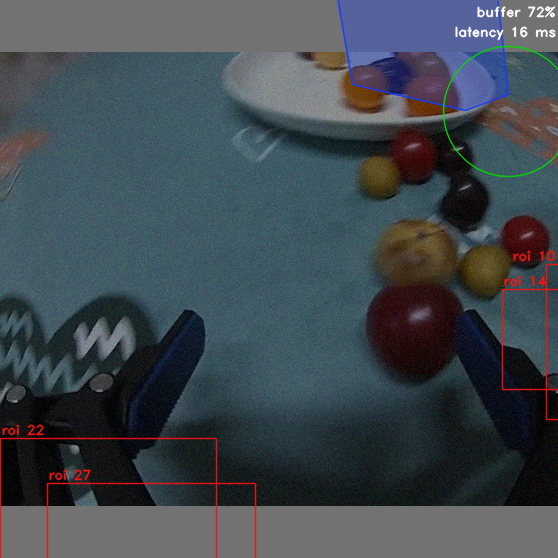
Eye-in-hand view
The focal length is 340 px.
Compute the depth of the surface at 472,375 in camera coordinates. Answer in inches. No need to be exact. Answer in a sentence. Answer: It's 4 inches away.
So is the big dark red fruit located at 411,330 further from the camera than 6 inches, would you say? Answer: Nope.
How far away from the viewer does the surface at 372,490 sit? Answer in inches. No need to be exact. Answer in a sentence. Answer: I'd say 4 inches.
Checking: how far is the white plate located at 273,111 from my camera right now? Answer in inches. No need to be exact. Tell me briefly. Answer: Estimated at 8 inches.
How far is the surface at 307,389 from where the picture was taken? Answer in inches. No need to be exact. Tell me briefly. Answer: Looks like 6 inches.
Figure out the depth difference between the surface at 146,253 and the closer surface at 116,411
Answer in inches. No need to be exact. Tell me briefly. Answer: Approximately 5 inches.
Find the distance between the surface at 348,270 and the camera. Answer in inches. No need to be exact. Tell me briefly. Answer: Close to 7 inches.
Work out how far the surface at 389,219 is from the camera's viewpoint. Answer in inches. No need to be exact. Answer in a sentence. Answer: It's 7 inches away.
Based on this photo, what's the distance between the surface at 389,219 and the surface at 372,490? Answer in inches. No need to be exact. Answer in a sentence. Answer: It's about 6 inches.
